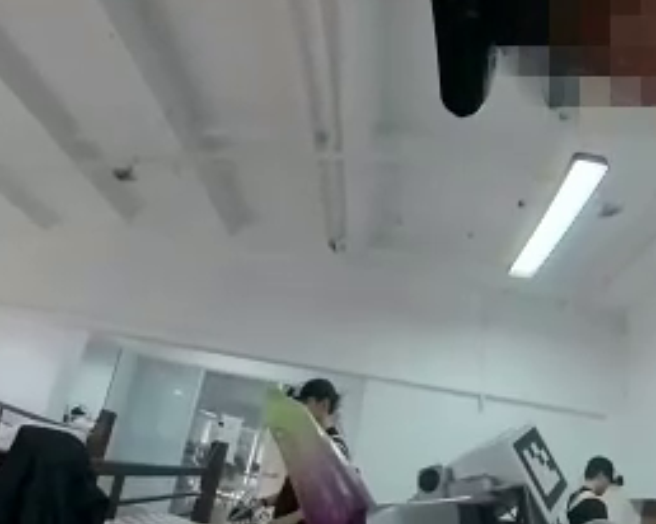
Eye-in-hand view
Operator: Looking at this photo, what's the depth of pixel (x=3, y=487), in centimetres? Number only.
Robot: 67.8
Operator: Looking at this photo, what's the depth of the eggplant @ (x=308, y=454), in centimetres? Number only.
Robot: 20.2
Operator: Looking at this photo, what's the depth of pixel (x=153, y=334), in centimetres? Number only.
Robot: 391.6
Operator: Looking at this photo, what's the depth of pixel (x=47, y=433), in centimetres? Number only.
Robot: 91.2
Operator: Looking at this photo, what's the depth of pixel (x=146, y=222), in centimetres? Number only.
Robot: 455.9
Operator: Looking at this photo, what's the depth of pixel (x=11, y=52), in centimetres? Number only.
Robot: 249.6
